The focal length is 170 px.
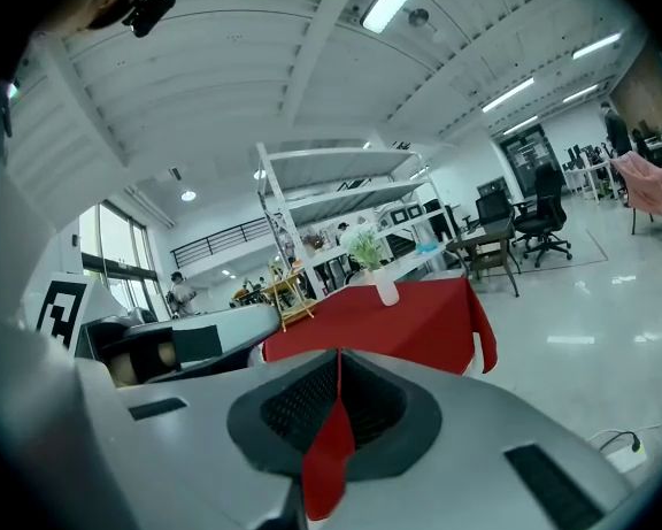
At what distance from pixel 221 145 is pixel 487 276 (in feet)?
11.924

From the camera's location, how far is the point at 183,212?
5.315 meters

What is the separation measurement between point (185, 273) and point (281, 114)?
6.329m

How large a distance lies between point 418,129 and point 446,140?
1.271 meters

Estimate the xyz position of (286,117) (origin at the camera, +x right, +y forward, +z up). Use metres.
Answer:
(-0.557, 1.710, 1.776)

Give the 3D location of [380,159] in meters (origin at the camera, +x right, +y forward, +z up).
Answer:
(0.579, 1.822, 1.259)

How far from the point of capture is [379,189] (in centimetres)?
151.8

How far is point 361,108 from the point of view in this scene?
207.2 centimetres

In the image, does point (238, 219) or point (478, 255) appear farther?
point (238, 219)

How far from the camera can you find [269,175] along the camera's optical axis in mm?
1116

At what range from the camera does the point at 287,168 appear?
1.364 metres

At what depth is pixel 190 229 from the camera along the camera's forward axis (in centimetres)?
545.0

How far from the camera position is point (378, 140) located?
7.738 feet

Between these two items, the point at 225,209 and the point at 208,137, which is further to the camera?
the point at 225,209

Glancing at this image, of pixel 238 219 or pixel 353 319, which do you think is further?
pixel 238 219

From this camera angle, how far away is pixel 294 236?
112.5 centimetres

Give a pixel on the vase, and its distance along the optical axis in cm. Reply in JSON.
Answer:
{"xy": [385, 285], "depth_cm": 52.5}

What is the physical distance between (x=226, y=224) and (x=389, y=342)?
7140 mm
